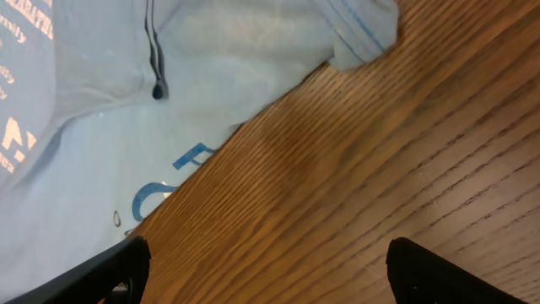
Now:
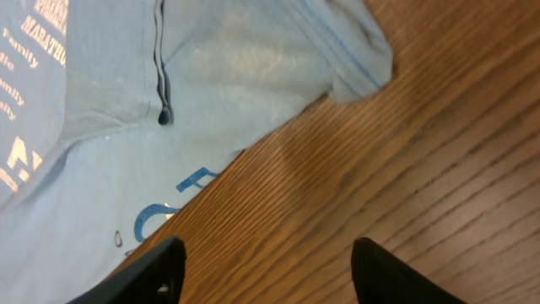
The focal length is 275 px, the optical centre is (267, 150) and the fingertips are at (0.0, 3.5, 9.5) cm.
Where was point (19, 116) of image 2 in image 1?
[11, 96]
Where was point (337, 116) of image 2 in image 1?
[338, 87]
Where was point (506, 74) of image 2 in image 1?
[521, 35]
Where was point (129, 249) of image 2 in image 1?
[128, 229]
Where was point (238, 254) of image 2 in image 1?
[238, 232]
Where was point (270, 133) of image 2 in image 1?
[268, 105]
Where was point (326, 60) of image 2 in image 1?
[326, 19]
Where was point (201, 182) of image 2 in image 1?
[198, 159]
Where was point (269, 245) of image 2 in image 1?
[269, 222]
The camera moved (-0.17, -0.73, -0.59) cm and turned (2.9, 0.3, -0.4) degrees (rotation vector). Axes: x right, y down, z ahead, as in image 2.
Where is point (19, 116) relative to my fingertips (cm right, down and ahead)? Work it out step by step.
Same point in image 1: (11, 96)
Lens distortion: small
Without the rotation = (11, 96) rotated by (-2.9, -0.3, 0.4) degrees = (11, 108)
Parallax in x = 11 − 19 = -8 px, too small to triangulate
Depth by eye ≈ 23.2 cm
Right of the camera ≈ -21.2 cm
Down from the camera ≈ -2.9 cm
Offset = (right, down, depth) − fingertips = (-21.2, -2.9, 23.2) − (0.0, 3.5, 9.5) = (-21.2, -6.4, 13.7) cm
Between the fingers? no
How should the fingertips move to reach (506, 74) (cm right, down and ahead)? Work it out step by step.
Same point in image 1: (521, 35)
Lens distortion: small
Without the rotation = (521, 35) rotated by (-2.9, -0.3, 0.4) degrees = (514, 53)
Parallax in y = 53 − 74 = -21 px
Pixels from centre = 53 − 150 = -97 px
Depth = (focal length × move down − pixels from centre × move ahead) ÷ parallax = (275 × (-0.73) − (-97) × (-0.59)) ÷ (-21) = (-200.75 − 57.23) ÷ (-21) = -257.98 ÷ (-21) = 12.3 cm
Right of the camera ≈ 10.9 cm
Down from the camera ≈ -3.5 cm
Offset = (right, down, depth) − fingertips = (10.9, -3.5, 12.3) − (0.0, 3.5, 9.5) = (10.9, -7.0, 2.8) cm
Between the fingers? no
